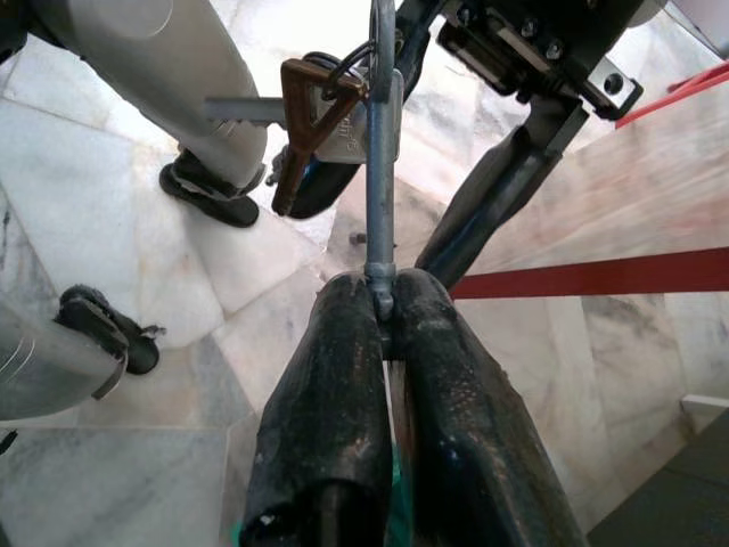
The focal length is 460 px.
the spot at (538, 325) distance from lens: 104.7 cm.
the spot at (144, 505) z-depth: 74.0 cm.
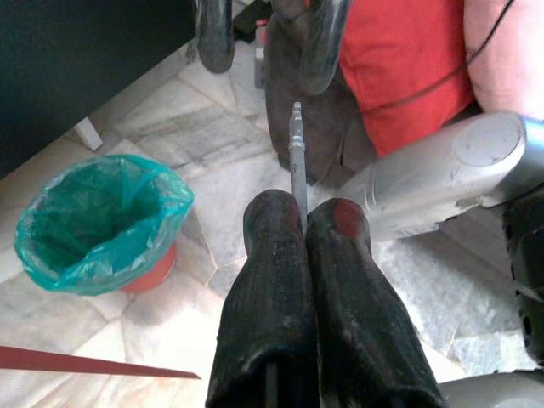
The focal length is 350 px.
the spot at (431, 28) distance from lens: 46.0 cm.
the spot at (129, 120) z-depth: 102.3 cm.
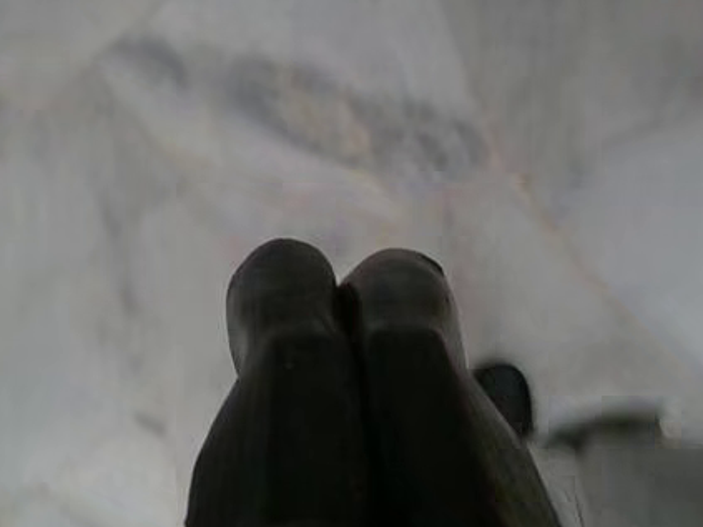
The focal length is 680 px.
the spot at (431, 285) distance from lens: 8.9 cm.
the spot at (339, 339) z-depth: 7.4 cm.
